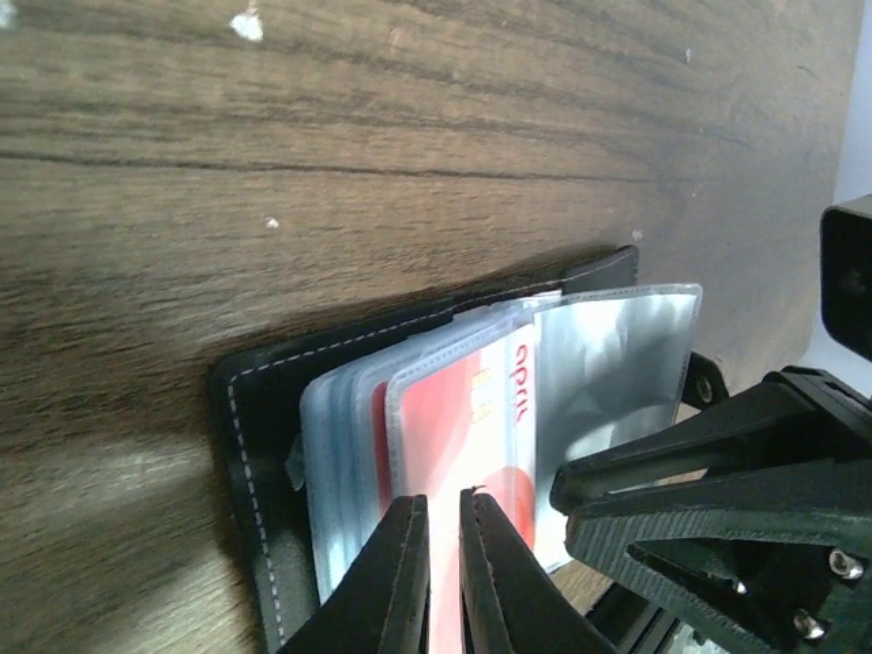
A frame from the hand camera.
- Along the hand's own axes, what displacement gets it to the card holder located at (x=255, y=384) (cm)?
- left 3.2 centimeters, up 2.5 centimeters, forward 0.6 centimeters
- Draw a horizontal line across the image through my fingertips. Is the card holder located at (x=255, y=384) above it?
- yes
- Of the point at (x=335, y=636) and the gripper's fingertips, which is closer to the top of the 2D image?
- the gripper's fingertips
